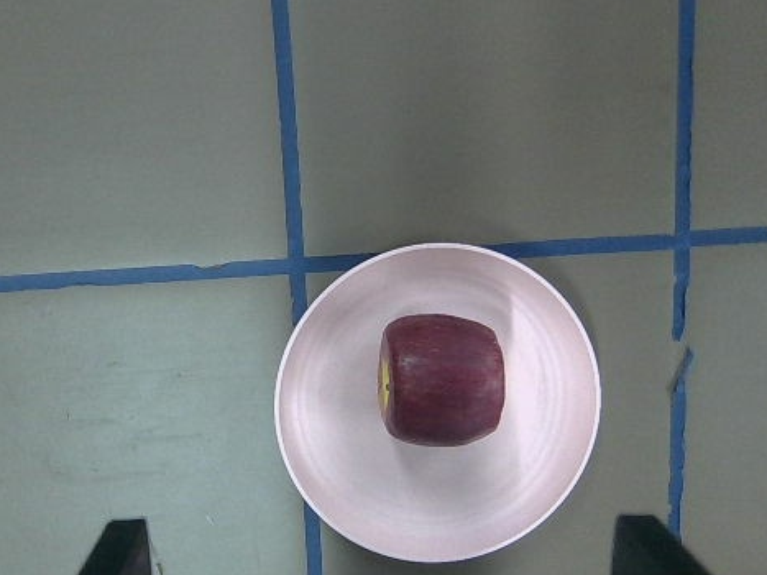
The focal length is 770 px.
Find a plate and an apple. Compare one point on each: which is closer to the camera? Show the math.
Plate: pixel (406, 501), depth ≈ 49.1 cm
Apple: pixel (439, 378), depth ≈ 40.4 cm
Comparison: 40.4 < 49.1
Closer: apple
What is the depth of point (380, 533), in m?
0.48
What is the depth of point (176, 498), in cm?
49.7
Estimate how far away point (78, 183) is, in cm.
46.2
